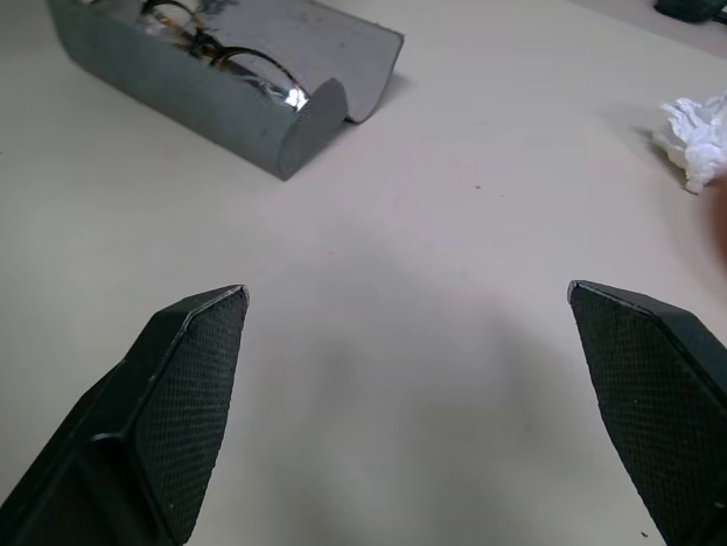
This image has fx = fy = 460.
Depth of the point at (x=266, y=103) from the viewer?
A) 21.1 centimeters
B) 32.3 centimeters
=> A
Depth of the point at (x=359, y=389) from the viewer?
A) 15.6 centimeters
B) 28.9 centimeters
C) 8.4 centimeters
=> A
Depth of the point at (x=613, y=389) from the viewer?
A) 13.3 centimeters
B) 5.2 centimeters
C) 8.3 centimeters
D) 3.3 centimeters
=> C
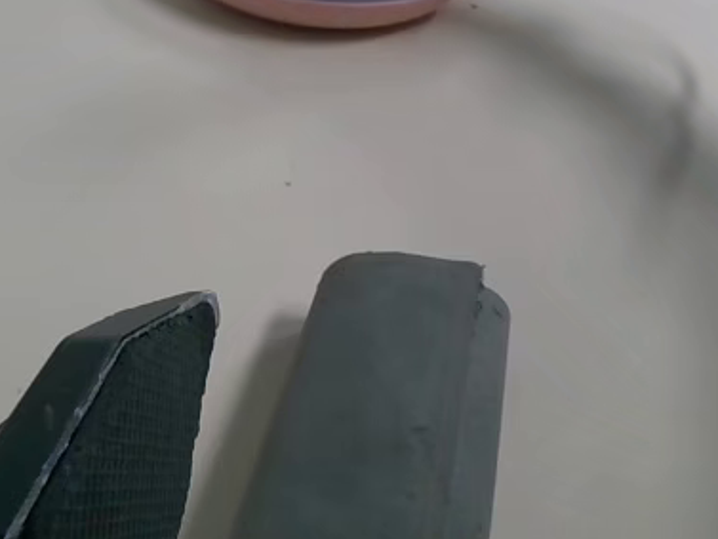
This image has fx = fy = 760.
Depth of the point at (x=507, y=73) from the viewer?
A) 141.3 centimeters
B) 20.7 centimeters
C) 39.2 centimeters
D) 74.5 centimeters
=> C
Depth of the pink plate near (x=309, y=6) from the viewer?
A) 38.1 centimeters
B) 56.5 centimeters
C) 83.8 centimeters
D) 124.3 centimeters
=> A
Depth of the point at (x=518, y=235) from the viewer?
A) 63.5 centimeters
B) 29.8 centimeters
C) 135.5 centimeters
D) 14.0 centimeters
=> B
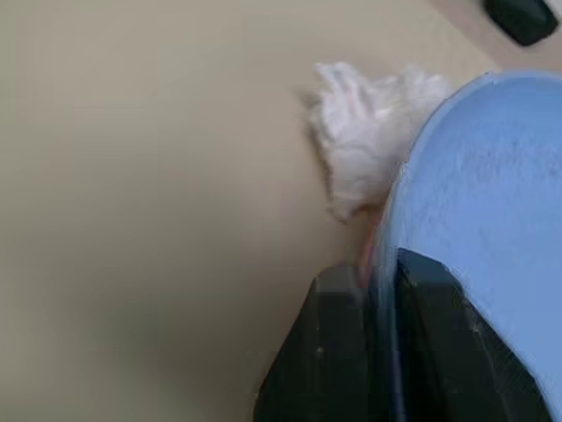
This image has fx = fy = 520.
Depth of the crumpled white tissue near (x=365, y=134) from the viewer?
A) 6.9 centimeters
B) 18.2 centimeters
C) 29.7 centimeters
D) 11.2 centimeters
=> B
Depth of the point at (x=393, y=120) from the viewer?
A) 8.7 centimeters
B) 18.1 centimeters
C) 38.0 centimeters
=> B
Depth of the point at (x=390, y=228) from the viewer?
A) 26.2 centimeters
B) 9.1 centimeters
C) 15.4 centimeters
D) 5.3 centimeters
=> B
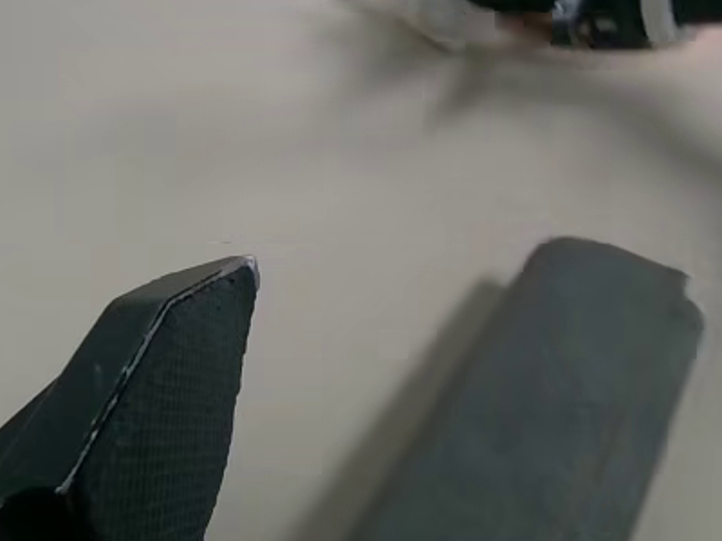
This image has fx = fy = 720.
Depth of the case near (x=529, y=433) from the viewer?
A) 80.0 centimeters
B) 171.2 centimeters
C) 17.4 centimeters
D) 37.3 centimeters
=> C
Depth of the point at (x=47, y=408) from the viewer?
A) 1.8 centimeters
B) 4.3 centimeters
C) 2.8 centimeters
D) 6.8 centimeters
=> D
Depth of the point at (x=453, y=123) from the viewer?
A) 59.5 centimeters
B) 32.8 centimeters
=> B
